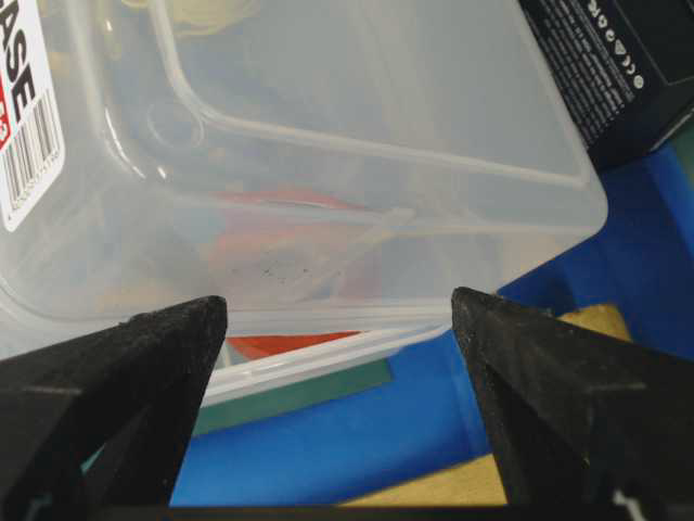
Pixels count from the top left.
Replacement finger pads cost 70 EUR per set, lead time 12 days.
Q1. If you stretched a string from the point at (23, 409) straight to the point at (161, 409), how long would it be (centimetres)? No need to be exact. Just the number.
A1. 4

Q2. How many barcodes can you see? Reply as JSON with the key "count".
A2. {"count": 1}

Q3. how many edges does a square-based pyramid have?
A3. 8 edges

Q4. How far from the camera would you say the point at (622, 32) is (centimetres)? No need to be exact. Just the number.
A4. 29

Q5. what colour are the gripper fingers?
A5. black

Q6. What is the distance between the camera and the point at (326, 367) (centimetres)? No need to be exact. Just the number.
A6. 30

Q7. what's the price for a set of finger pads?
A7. 70 EUR

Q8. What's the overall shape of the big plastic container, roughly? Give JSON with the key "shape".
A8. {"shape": "rectangular with rounded corners"}

